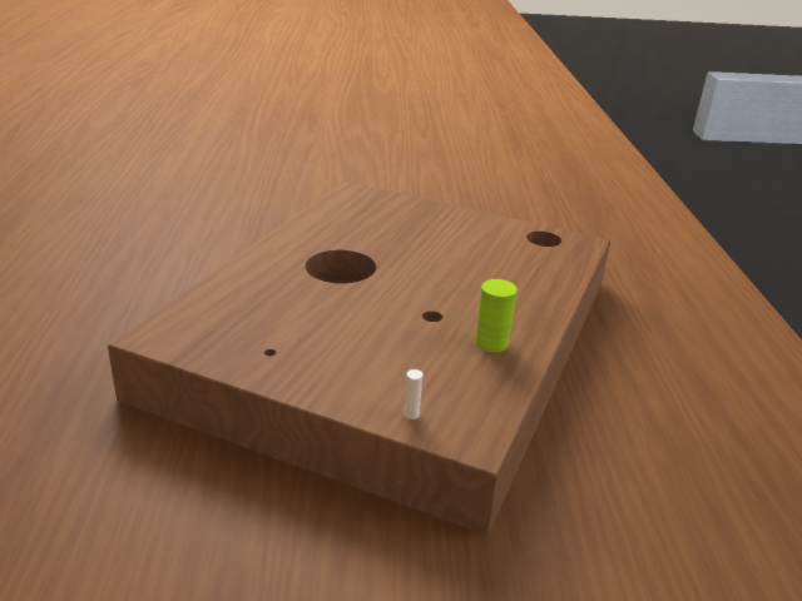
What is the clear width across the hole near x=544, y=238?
16 millimetres
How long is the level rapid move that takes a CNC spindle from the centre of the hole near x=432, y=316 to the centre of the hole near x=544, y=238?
90 millimetres
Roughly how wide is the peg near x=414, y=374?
5 millimetres
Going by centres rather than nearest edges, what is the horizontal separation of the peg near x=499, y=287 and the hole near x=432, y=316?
26 millimetres
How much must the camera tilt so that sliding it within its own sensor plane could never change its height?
59°
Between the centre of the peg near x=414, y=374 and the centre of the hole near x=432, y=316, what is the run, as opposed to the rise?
59 millimetres
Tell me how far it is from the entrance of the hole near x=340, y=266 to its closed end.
15 millimetres
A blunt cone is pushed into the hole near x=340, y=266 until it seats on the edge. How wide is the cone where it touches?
30 millimetres
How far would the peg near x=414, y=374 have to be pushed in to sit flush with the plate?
15 millimetres
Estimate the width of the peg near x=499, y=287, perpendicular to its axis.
12 millimetres
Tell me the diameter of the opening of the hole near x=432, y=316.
8 millimetres
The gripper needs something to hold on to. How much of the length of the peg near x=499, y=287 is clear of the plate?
23 millimetres
